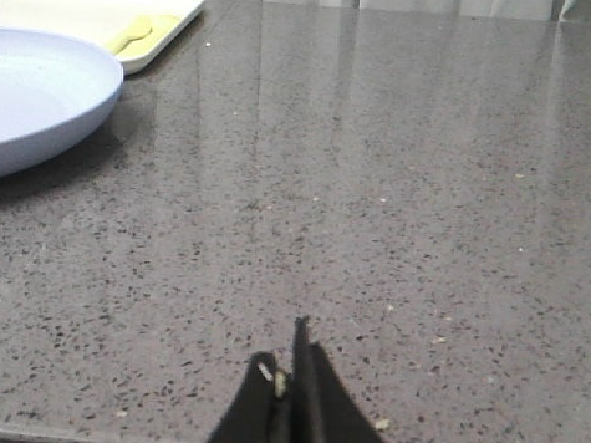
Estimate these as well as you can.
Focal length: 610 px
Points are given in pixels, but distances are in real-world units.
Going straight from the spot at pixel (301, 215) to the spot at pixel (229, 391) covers 12 cm.
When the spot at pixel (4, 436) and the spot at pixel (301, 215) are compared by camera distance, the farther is the spot at pixel (301, 215).
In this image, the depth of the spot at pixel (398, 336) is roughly 22 cm.
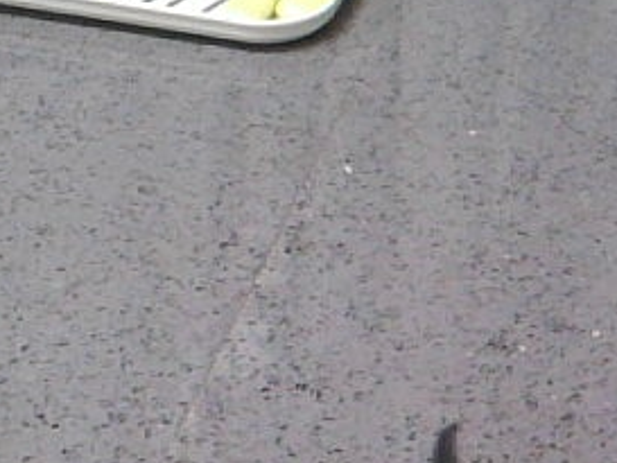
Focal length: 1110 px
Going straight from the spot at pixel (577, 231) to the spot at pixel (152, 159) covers 16 cm.
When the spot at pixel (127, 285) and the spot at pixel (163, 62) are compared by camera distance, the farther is the spot at pixel (163, 62).
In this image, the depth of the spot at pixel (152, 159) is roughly 43 cm.
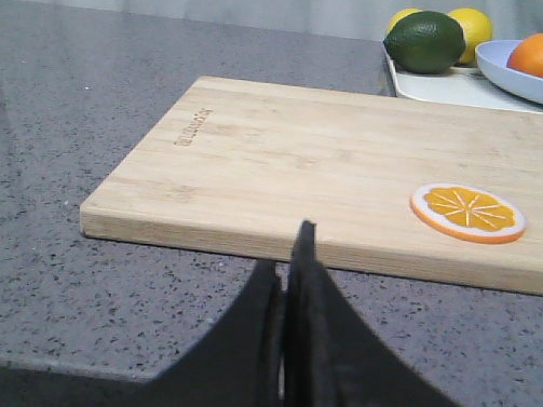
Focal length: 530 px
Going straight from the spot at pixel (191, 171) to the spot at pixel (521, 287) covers 18 cm.
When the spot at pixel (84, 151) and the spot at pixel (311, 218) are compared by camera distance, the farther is the spot at pixel (84, 151).
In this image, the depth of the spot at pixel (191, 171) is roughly 30 cm.
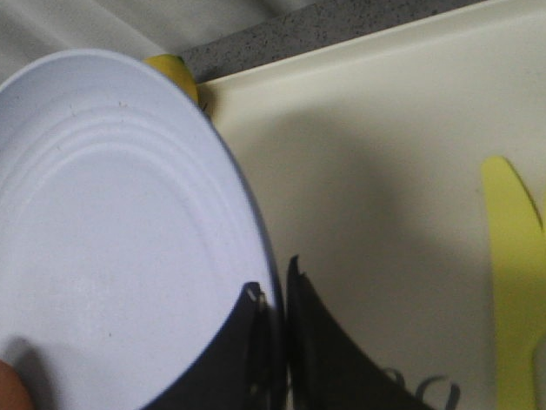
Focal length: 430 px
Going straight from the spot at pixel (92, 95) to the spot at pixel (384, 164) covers 15 cm.
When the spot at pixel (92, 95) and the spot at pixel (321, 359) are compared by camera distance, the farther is the spot at pixel (92, 95).
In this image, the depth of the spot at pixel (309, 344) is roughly 8 cm.
